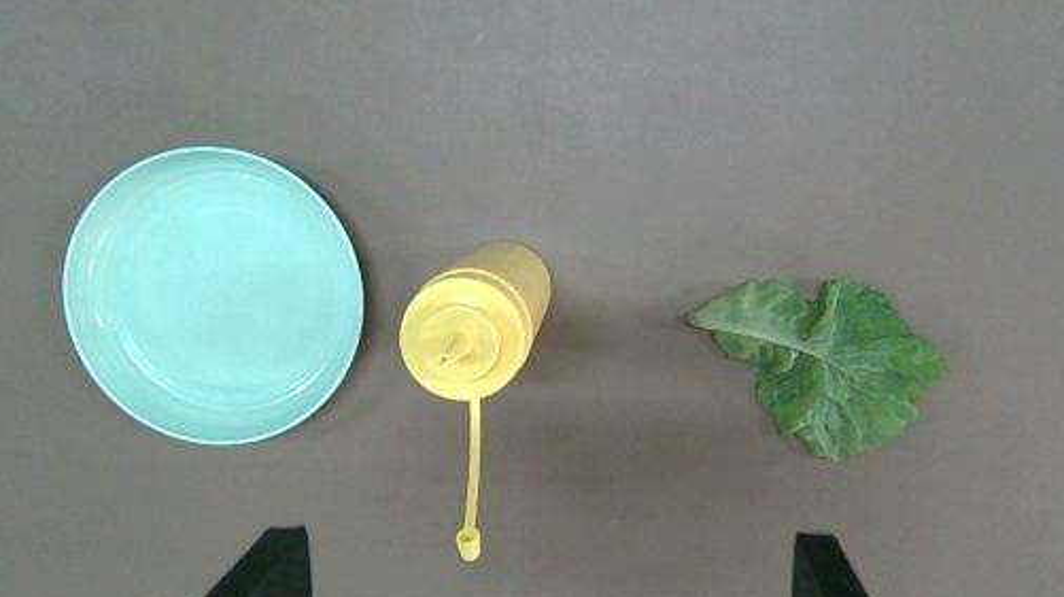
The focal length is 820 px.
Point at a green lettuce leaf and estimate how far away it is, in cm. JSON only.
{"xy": [844, 368], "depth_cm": 54.9}
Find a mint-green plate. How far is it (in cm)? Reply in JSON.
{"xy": [211, 273], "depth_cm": 55.3}
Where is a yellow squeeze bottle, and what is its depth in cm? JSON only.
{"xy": [470, 326], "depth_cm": 39.3}
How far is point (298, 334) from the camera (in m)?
0.556
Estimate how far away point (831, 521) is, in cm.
57.8
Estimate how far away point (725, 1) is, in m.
0.539
